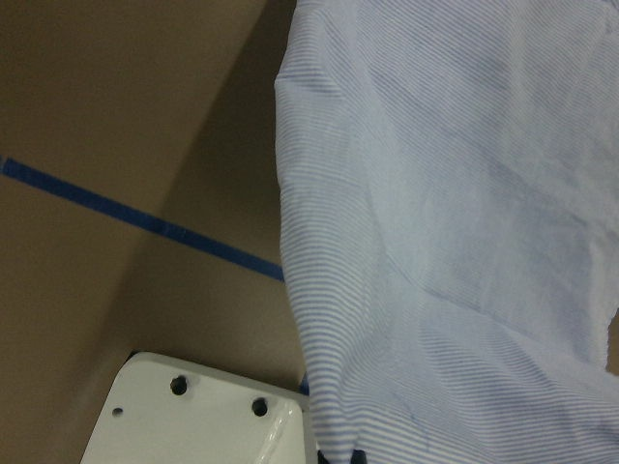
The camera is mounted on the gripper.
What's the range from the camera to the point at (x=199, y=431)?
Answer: About 29 cm from the camera.
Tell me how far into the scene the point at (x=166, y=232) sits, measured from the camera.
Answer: Around 29 cm.
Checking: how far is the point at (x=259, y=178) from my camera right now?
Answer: I'd say 30 cm.
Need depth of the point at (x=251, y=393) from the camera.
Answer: 29 cm, roughly.
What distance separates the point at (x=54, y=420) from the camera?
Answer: It's roughly 29 cm from the lens.
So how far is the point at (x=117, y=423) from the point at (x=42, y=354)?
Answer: Looks like 6 cm.
